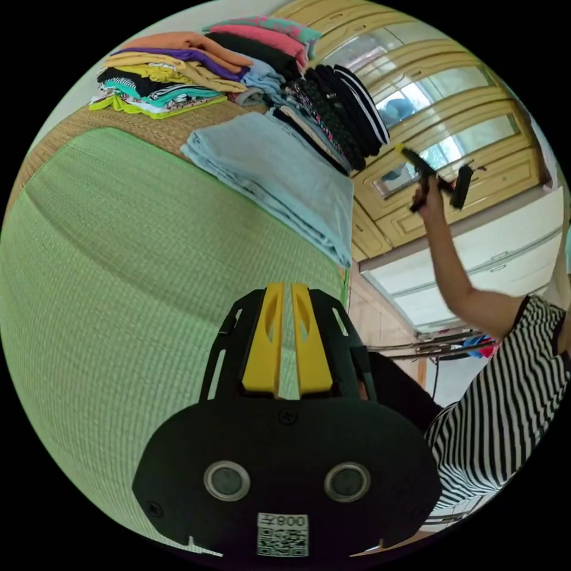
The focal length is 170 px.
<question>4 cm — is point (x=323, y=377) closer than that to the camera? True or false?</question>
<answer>false</answer>
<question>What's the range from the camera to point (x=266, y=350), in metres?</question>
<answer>around 0.08 m</answer>
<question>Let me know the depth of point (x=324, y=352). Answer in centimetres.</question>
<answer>around 8 cm</answer>
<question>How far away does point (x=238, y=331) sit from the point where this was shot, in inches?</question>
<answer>around 3 in</answer>
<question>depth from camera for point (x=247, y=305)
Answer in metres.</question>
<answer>around 0.10 m</answer>
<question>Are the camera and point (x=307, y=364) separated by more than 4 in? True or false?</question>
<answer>false</answer>
